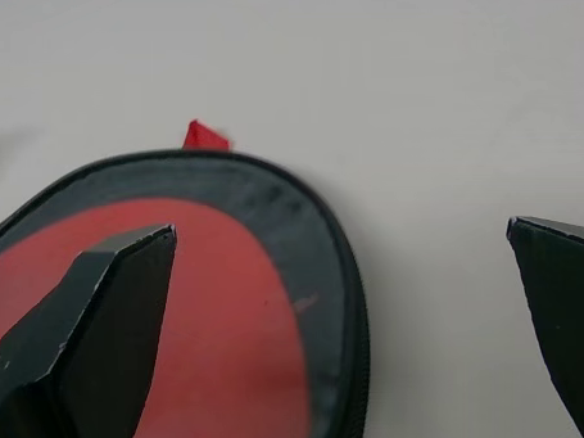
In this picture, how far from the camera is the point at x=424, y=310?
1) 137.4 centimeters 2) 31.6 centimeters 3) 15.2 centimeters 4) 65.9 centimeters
3
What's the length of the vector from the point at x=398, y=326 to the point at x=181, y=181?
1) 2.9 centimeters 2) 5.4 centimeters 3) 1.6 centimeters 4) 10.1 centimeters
4
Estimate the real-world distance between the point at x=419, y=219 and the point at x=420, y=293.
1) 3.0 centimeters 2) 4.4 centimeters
1
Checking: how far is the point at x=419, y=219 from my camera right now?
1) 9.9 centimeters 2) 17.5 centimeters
2
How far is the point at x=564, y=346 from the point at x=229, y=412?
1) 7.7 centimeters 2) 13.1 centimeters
1
